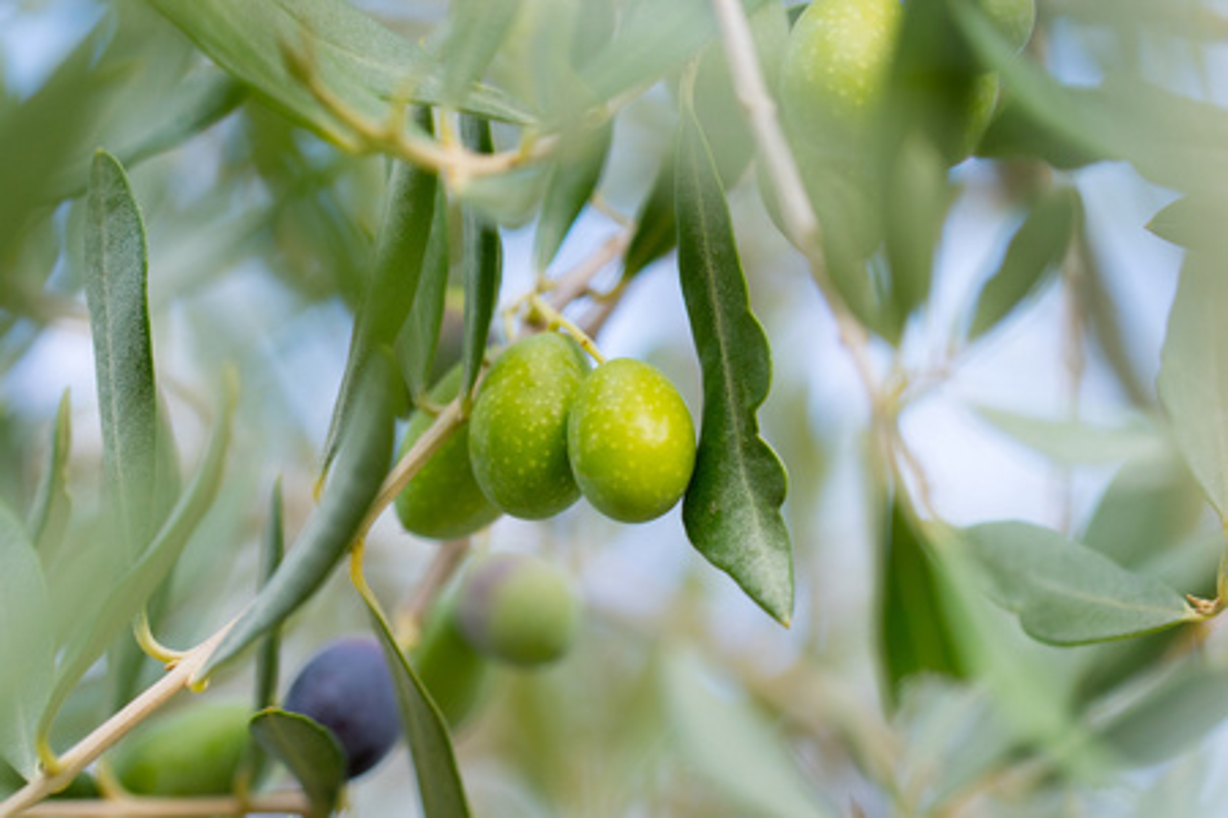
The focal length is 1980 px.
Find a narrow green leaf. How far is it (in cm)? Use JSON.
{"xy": [729, 396], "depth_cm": 20.5}
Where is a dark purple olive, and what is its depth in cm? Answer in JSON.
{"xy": [350, 699], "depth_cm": 26.4}
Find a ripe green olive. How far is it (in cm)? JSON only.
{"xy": [528, 426], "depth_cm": 21.1}
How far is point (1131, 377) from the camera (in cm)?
38.1
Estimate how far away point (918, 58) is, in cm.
20.2
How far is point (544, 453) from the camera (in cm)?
21.3
